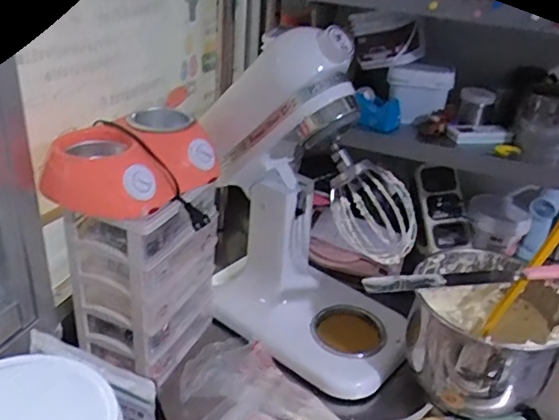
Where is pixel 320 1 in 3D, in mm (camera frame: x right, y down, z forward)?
(87, -448, 1174)

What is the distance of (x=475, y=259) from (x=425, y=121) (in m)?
0.31

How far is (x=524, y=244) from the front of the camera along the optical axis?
3.900ft

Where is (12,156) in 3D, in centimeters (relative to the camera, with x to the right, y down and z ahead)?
(-33.7, -6.7, 69.1)

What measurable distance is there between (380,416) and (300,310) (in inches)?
8.47

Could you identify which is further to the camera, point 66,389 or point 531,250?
point 531,250

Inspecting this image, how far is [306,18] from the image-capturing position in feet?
4.03

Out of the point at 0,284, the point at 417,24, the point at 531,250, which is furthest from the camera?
the point at 531,250

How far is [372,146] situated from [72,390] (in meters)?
0.68

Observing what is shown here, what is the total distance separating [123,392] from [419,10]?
2.677ft

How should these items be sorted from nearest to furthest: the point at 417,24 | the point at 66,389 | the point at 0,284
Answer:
the point at 66,389 < the point at 0,284 < the point at 417,24

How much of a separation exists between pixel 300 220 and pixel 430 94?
0.37m

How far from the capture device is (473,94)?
105.5 centimetres

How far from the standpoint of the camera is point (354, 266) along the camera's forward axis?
1106 mm

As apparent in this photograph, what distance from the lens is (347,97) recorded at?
2.674ft

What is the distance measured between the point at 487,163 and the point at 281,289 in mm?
429

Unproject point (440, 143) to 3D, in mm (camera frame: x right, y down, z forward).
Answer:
(298, -123, 1011)

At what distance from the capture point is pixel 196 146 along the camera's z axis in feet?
2.55

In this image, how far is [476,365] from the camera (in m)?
0.79

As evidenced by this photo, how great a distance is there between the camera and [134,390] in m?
0.64

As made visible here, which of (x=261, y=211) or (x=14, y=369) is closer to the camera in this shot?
(x=14, y=369)

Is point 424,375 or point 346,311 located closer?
point 424,375

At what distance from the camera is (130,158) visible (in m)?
0.70
